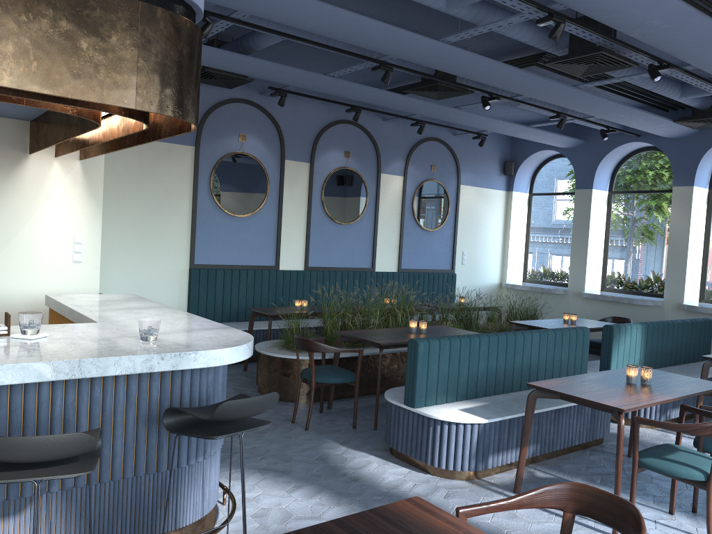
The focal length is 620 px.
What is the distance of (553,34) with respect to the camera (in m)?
4.73

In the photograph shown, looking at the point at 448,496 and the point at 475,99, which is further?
the point at 475,99

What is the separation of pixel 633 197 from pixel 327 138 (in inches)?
201

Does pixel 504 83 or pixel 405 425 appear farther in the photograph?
pixel 504 83

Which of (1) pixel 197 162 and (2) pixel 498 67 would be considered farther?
(1) pixel 197 162

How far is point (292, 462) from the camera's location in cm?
450

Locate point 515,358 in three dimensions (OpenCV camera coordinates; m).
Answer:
(1.32, 0.76, 5.12)

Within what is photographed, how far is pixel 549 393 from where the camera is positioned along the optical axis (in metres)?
4.11

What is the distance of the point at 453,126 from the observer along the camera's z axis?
10.5 m

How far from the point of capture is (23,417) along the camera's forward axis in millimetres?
2630

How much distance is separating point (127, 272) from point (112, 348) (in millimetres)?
4868

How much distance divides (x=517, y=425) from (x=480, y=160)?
7.13 meters

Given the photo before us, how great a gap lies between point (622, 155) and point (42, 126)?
8.64 metres

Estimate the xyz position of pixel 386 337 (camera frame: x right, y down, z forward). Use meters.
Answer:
(0.28, 0.65, 5.71)

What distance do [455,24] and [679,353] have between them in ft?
14.3

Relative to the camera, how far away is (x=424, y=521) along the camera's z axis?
2.01m

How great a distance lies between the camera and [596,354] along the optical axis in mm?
9933

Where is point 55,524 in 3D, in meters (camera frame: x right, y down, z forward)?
(-1.33, 1.15, 2.74)

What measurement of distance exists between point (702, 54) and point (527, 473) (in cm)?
377

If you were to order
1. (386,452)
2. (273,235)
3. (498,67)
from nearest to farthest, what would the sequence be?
(386,452), (498,67), (273,235)

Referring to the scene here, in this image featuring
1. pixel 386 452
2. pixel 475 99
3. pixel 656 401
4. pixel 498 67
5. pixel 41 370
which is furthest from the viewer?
pixel 475 99

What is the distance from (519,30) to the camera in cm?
557

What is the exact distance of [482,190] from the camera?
11.0 meters
